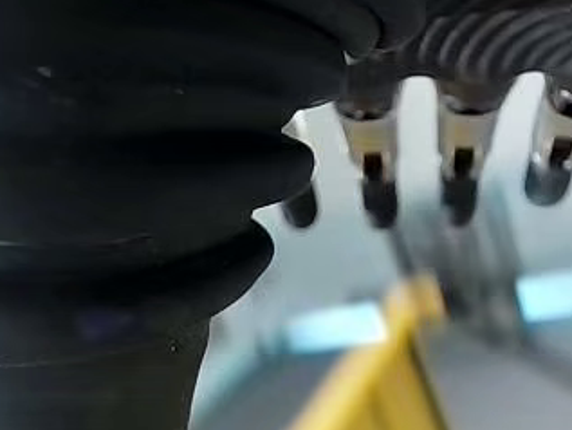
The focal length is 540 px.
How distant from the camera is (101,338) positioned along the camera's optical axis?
58mm

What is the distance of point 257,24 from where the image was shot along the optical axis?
0.173ft

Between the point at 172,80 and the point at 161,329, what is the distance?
0.025 metres

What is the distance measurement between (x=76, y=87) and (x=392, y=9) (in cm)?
3.3

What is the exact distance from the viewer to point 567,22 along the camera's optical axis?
0.073m

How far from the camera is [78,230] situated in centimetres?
5.3

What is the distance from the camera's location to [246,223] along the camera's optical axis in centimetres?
6.8

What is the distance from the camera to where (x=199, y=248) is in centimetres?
6.2

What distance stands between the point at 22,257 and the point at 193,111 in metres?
0.021

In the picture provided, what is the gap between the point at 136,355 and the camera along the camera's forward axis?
0.065 metres

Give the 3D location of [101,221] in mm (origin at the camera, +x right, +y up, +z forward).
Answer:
(-16, -1, 53)

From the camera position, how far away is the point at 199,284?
63mm

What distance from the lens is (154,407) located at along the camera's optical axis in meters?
0.069

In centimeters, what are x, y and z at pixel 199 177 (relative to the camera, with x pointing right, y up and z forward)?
(-0.8, 0.3, 5.7)

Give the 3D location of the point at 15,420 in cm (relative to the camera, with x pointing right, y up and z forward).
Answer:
(-3.0, -2.3, 6.5)

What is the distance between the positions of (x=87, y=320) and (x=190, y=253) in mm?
12

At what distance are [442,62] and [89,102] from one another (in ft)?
0.183
